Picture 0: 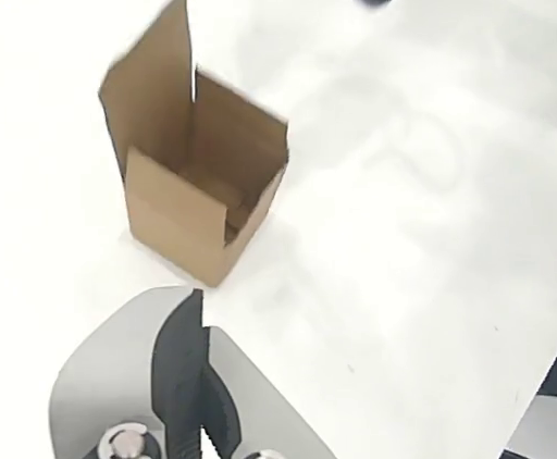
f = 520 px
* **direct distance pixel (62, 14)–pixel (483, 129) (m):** 0.390
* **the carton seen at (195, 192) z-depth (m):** 0.304
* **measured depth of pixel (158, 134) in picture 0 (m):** 0.356
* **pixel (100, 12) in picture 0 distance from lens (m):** 0.488
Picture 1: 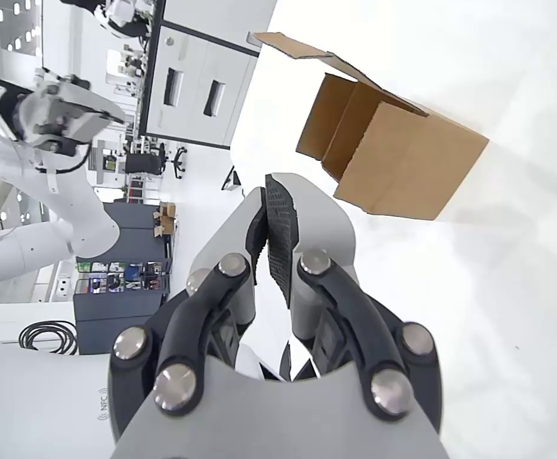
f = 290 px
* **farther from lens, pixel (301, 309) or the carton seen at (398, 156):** carton seen at (398, 156)
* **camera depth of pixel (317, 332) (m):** 0.087
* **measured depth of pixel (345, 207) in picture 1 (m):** 0.352
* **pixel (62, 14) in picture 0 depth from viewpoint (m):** 0.480
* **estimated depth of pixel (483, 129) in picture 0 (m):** 0.517
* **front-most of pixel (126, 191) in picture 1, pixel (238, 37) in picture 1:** pixel (238, 37) in picture 1
